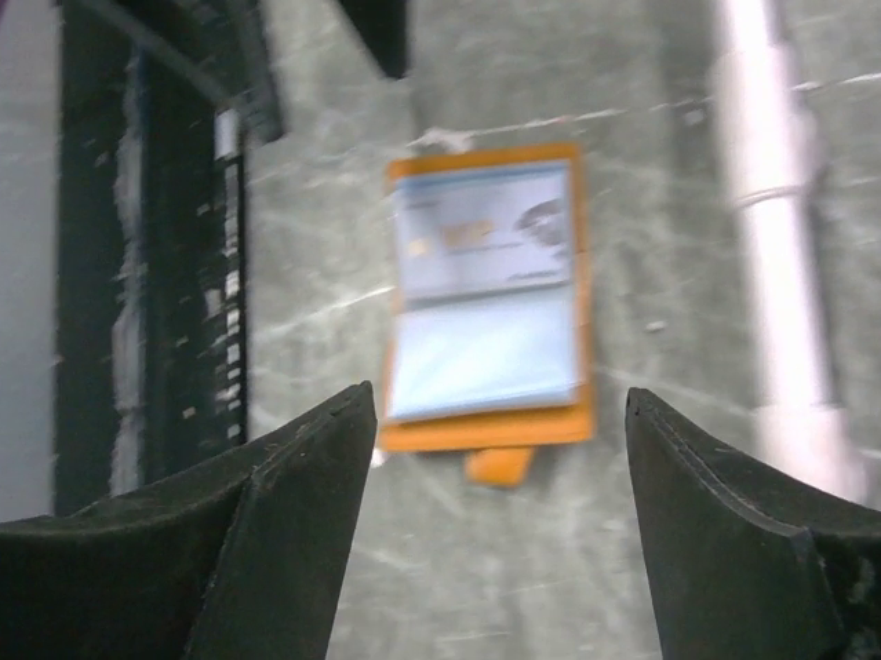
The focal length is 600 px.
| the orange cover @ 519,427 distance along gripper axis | 5.9 cm. |
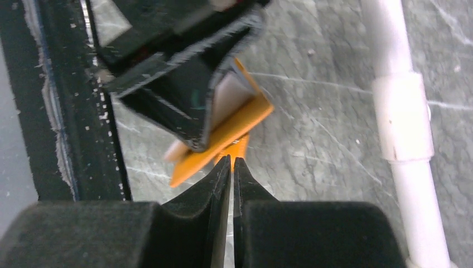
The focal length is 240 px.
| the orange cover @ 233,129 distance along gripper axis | 4.0 cm. |
